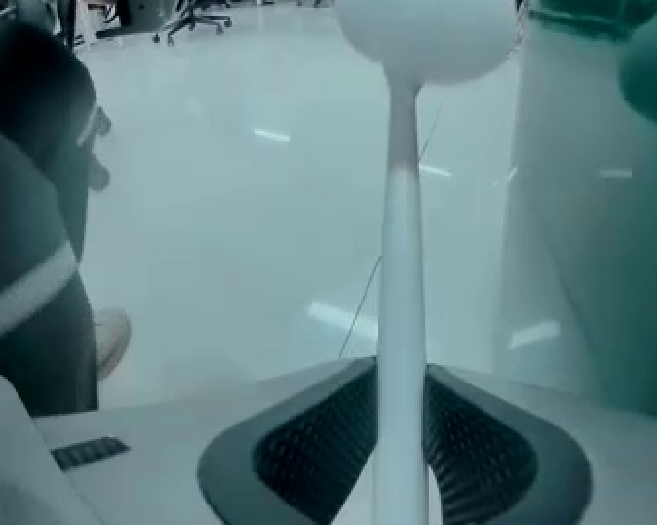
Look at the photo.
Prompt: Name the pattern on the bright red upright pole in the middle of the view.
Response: The upright pole in the middle is not red; it is white or pale grey and looks plain.

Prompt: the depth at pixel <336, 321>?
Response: 433 millimetres

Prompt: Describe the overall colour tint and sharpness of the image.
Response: Blue-green tint, soft and slightly blurry

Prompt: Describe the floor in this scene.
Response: The floor is pale, smooth and shiny, with bright streaks of light reflected in it.

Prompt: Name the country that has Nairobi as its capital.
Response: Nairobi is the capital of Kenya.

